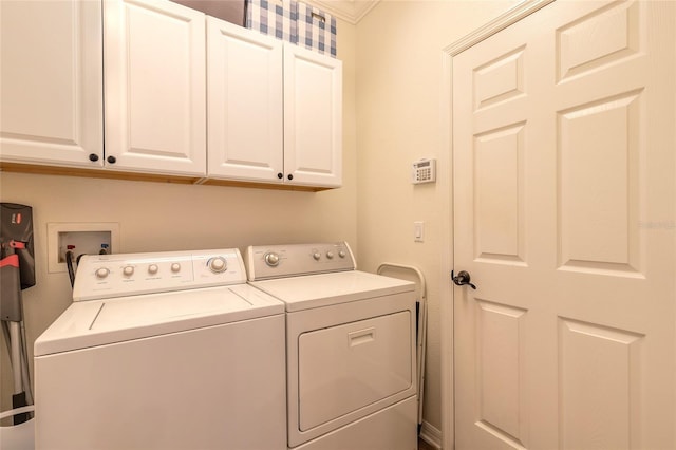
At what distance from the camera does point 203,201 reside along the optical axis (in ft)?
6.00

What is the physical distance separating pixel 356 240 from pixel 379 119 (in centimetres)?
88

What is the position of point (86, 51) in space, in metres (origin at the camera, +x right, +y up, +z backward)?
(-0.97, 0.67, -1.23)

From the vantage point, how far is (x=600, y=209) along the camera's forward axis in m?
1.15

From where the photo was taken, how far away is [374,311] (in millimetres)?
1448

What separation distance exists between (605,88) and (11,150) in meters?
2.10

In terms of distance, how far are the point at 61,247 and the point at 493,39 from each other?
7.25 feet

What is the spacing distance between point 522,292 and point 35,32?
214 centimetres

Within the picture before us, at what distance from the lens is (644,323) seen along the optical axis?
1.04 m

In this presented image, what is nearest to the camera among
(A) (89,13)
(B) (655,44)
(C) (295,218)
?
(B) (655,44)

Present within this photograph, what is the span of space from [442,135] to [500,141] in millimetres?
324

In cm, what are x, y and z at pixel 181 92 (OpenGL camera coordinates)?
(-70, 59, -143)

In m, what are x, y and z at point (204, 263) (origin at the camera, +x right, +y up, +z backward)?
(-0.66, -0.19, -1.57)

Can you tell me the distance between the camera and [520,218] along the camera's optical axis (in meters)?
1.38

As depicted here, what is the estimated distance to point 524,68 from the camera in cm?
136

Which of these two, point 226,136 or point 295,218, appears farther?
point 295,218

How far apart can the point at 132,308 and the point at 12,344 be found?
575 mm

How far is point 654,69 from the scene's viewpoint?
3.35 ft

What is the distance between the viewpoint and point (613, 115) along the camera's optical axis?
111 centimetres

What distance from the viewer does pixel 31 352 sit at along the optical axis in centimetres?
146

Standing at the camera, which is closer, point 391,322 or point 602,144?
point 602,144

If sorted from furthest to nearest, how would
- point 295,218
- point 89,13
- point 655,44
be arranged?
point 295,218
point 89,13
point 655,44

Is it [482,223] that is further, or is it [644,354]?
[482,223]
